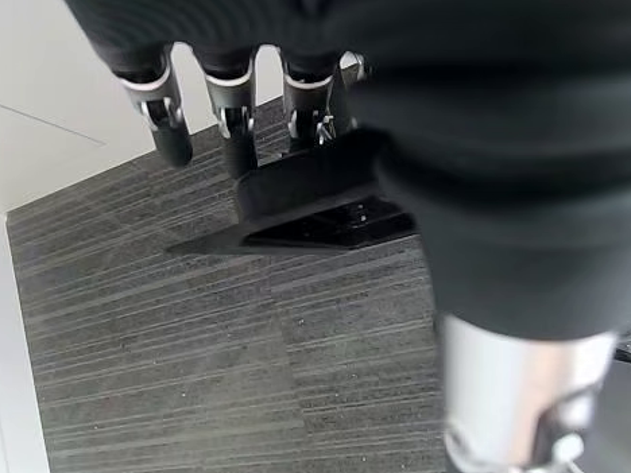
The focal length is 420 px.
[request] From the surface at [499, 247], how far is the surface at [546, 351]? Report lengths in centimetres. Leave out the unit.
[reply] 2
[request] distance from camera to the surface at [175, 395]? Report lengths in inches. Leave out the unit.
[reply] 32
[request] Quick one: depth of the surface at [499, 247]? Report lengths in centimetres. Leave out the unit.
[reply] 7
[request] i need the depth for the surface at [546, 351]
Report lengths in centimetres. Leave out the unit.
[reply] 7
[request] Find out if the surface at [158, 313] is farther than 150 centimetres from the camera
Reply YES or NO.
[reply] NO.
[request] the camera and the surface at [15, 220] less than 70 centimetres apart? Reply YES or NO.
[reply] NO.
